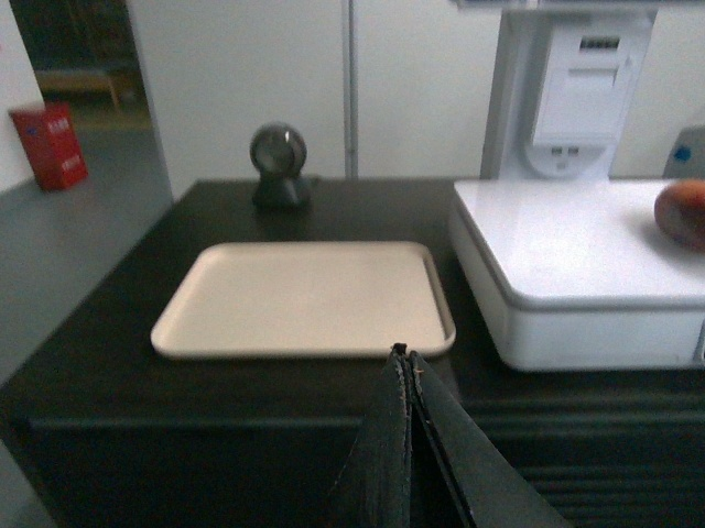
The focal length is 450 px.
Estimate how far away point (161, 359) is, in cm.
42.3
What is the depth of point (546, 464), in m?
0.392
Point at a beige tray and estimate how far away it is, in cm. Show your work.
Location: (314, 299)
Edge pixels: (171, 300), (444, 299)
Size in pixels = √((444 − 171)² + (300 − 299)²) = 273 px
True size ≈ 29.8 cm
Distance from the camera = focal length × true size / size in pixels = 450 × 29.8 / 273 = 49.1 cm
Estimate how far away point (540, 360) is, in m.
0.370
